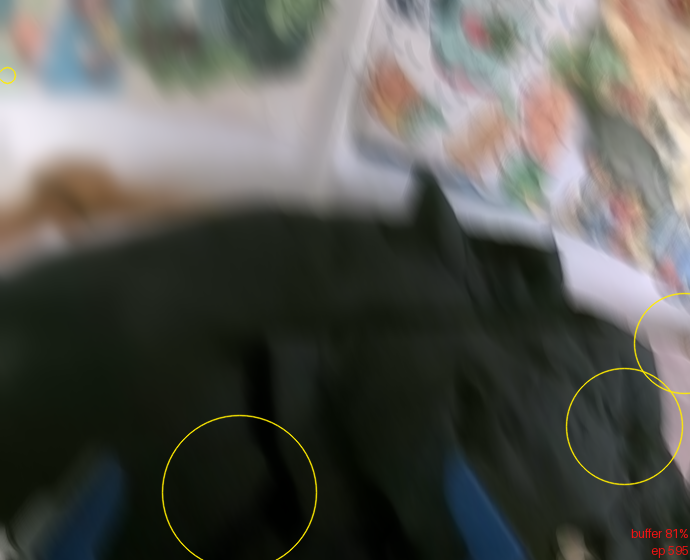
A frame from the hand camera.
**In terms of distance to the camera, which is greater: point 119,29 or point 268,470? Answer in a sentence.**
Comparing how far point 119,29 and point 268,470 are from the camera, the farther is point 119,29.

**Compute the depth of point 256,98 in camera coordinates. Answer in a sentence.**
From where the picture was taken, point 256,98 is about 0.477 meters away.

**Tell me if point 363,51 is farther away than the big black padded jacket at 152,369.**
yes

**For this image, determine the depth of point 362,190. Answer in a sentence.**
The camera sees point 362,190 at a depth of 0.535 meters.

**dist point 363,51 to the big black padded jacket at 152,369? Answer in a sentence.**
As the crow flies, point 363,51 to the big black padded jacket at 152,369 is 0.419 meters.

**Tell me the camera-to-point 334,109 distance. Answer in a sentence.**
Looking through the camera, point 334,109 is about 0.483 meters away.

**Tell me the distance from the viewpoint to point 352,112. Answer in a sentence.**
Measured from the camera, point 352,112 is 0.482 meters away.

